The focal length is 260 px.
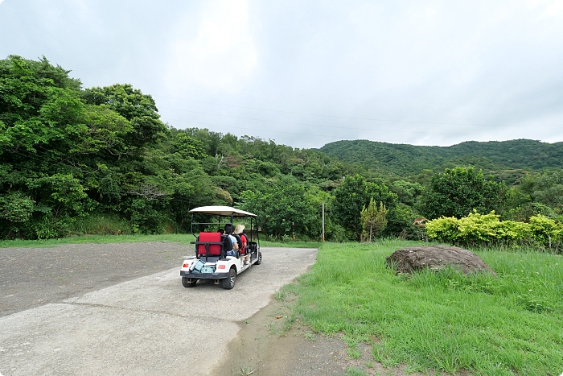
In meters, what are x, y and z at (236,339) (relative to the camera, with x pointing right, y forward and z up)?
(-0.58, 3.36, -1.94)

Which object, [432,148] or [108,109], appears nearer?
[108,109]

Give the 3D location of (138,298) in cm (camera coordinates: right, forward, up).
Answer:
(-269, 495, -208)

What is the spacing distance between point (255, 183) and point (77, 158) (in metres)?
21.3

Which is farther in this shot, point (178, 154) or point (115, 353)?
point (178, 154)

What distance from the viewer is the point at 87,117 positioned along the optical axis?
55.9 feet

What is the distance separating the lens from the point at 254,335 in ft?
11.5

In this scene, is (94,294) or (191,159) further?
(191,159)

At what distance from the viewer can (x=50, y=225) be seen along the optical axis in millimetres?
15047

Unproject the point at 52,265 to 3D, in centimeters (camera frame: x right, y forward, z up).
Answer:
(-683, 784, -230)

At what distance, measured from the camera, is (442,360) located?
2.58 meters

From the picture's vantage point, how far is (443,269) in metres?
5.03

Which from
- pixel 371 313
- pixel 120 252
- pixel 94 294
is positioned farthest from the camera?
pixel 120 252

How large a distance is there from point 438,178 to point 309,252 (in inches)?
390

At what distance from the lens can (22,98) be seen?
48.0 ft

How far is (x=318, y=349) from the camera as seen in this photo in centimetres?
301

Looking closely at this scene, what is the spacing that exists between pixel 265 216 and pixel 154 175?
10.0 metres

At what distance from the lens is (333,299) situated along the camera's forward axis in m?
4.50

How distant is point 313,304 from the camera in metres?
4.45

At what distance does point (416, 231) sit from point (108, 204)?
26125mm

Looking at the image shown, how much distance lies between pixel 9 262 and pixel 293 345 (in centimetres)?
1000

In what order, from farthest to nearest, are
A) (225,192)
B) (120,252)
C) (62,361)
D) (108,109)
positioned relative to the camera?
(225,192)
(108,109)
(120,252)
(62,361)

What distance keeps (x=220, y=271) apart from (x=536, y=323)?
494cm
